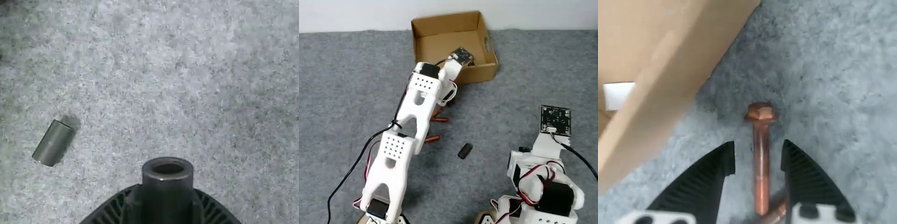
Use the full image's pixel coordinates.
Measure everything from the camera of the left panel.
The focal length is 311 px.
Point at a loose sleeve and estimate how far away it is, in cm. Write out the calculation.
Pixel: (52, 142)
Endpoints: (42, 164), (66, 124)
Apparent size = sqrt((66 - 42)**2 + (164 - 124)**2) = 47 px
Physical size ~ 3.5 cm
Distance = focal length * physical size / apparent size = 311 * 3.5 / 47 = 23.2 cm
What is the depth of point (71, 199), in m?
0.25
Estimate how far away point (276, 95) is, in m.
0.26
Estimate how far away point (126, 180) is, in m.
0.25
